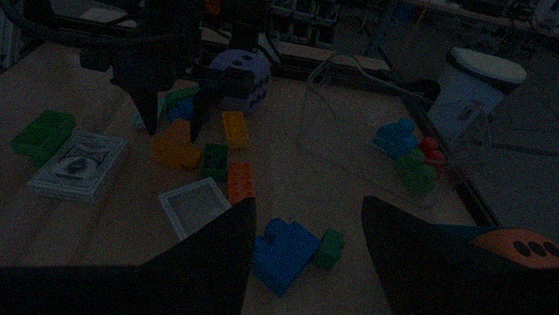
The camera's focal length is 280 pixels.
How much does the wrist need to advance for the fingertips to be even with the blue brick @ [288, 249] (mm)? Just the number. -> 138
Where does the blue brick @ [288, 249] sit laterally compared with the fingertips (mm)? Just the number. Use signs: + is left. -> 3
